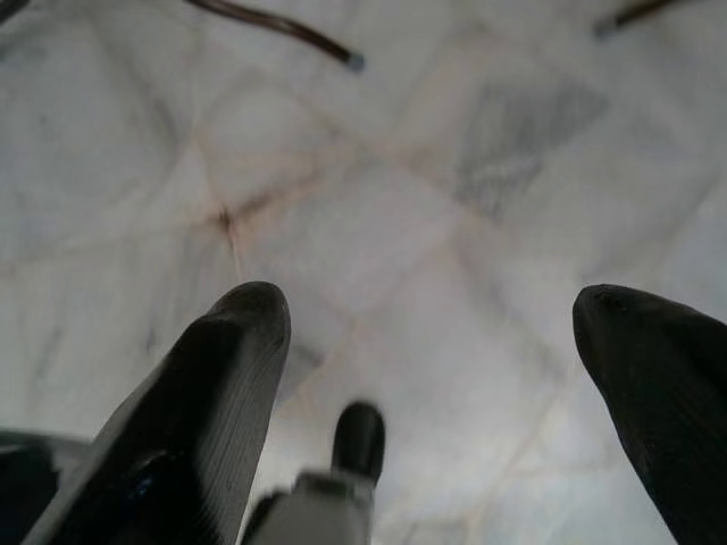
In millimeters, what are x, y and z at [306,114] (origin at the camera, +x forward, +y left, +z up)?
(732, 91, 250)

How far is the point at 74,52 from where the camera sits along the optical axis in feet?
2.800

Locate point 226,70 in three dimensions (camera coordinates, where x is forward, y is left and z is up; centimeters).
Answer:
(79.4, 23.8, 34.8)

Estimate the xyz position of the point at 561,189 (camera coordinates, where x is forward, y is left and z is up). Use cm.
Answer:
(66.7, -29.2, 11.9)

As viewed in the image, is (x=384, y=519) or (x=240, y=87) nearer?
(x=384, y=519)

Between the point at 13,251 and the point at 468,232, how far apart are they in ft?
2.626

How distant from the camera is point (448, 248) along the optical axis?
674 millimetres

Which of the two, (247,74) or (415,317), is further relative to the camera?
(247,74)

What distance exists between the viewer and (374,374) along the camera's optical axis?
666 millimetres

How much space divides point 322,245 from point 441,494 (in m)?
0.394

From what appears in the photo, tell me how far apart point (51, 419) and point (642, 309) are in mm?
875

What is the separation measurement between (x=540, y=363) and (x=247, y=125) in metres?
0.587

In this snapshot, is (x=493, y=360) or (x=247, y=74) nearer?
(x=493, y=360)

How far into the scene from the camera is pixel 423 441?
648mm

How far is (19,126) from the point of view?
854mm

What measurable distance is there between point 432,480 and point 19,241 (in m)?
0.819

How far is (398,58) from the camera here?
0.740 m

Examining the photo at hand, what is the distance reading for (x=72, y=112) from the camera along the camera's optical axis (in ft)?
2.769

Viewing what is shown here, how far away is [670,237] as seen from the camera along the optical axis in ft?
2.112

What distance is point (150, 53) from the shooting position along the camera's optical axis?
0.833 metres

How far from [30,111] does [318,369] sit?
737 mm
